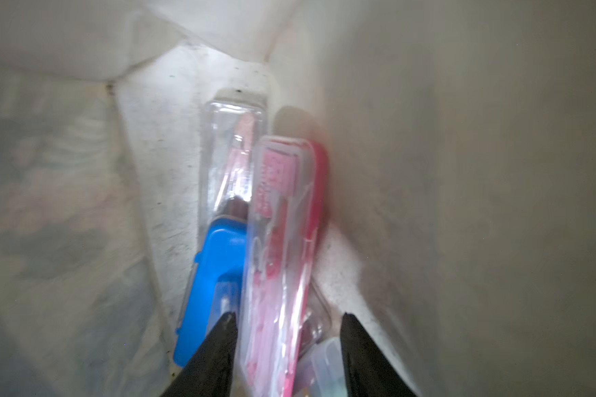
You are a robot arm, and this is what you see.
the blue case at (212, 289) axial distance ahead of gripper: 2.2 inches
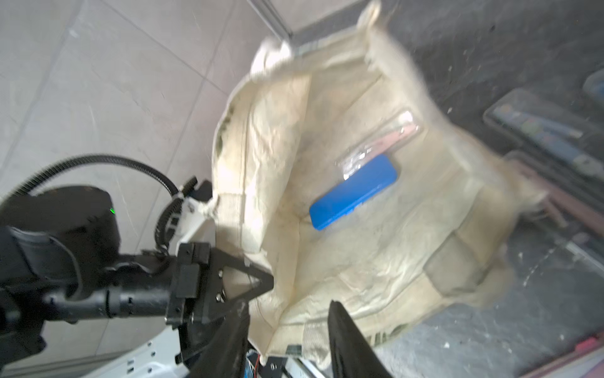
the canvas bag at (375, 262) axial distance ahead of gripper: 5.3 inches
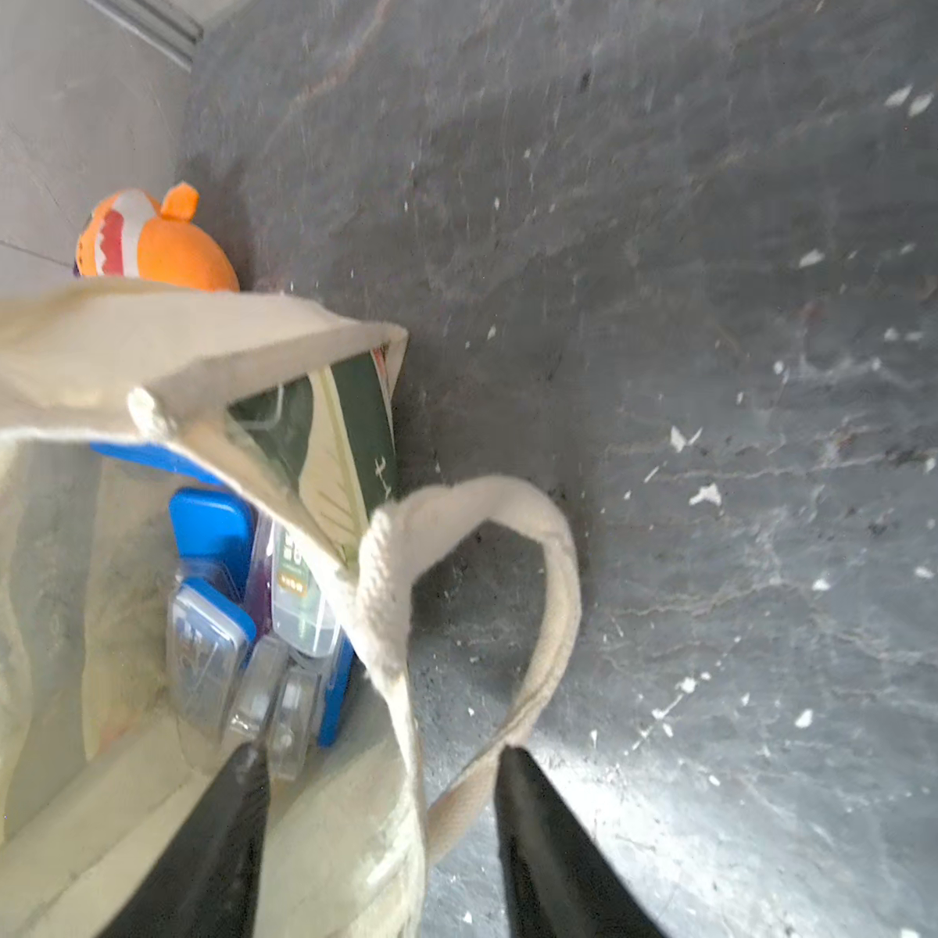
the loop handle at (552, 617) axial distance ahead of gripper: 4.6 inches
